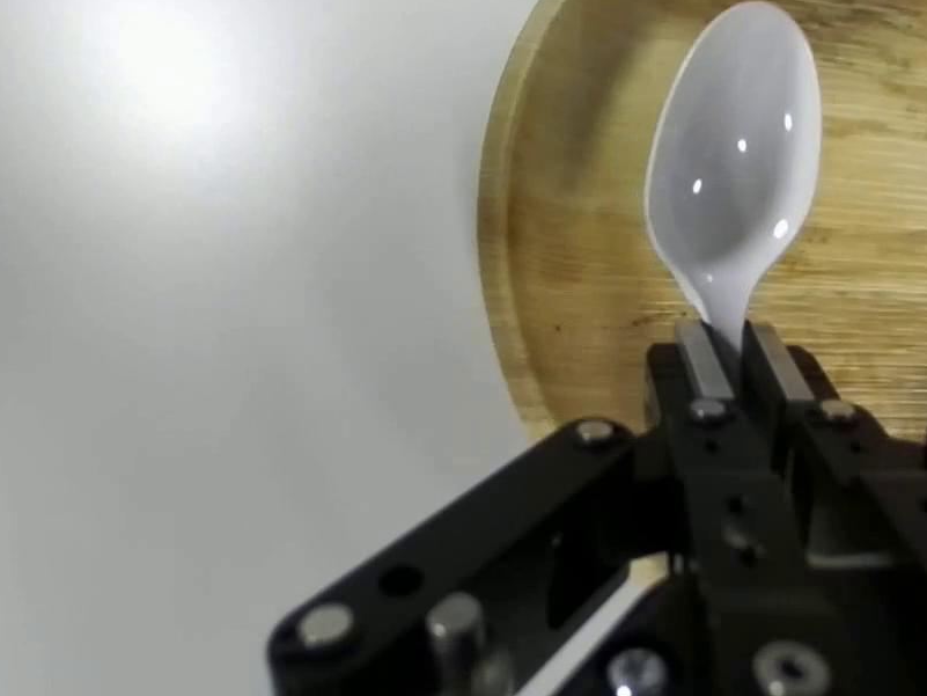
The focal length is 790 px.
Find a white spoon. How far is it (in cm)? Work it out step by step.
Pixel: (734, 156)
Edges: (653, 145), (812, 198)
Size in the image = sqrt((812 - 653)**2 + (198 - 145)**2) = 168 px
Real size ~ 3.6 cm
Distance from the camera = focal length * real size / size in the image = 790 * 3.6 / 168 = 16.9 cm
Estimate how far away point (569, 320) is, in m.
0.233
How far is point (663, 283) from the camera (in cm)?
24.0
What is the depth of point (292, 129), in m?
0.263
